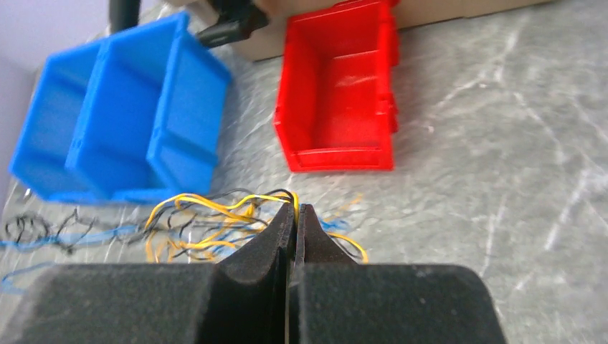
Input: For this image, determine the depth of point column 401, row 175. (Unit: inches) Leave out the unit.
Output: 13.6
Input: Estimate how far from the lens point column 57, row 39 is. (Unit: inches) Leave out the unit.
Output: 28.0
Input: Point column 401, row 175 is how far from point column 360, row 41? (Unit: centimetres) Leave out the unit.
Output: 17.6
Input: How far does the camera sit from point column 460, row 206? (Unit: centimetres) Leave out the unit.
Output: 31.3
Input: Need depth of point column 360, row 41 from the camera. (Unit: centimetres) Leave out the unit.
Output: 38.7
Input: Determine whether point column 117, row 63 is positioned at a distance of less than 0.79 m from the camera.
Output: Yes
